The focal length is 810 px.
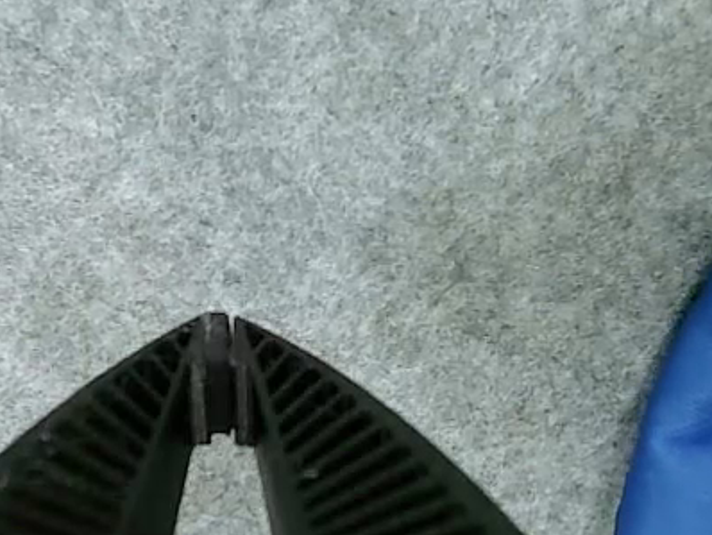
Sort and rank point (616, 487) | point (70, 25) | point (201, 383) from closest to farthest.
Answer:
point (201, 383), point (70, 25), point (616, 487)

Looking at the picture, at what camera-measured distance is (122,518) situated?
87 mm

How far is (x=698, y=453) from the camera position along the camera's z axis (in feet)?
0.67

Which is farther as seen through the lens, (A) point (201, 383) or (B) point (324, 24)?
(B) point (324, 24)

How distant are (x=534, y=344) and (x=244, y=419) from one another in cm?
10.4

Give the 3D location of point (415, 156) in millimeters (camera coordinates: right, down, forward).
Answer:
(14, -25, 187)

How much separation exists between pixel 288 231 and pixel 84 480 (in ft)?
0.34

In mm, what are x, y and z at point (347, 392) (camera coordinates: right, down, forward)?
(-1, 17, 110)

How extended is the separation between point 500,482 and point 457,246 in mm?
63

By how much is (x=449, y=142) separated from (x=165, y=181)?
0.217ft

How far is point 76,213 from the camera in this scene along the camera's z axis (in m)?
0.19

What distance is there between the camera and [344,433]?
10.5cm

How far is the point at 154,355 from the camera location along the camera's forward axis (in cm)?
12.0

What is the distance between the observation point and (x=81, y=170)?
18.3cm

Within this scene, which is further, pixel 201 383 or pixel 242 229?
pixel 242 229

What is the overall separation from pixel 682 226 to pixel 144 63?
0.13 meters

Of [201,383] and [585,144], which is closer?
[201,383]

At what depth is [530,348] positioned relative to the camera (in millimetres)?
205

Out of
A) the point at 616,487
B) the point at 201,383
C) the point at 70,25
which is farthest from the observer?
the point at 616,487

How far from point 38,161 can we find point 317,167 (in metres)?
0.07

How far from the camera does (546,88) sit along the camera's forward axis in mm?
184

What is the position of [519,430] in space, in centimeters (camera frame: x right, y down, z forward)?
(4.0, 4.0, 21.1)

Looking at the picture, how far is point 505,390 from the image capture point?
0.681 feet
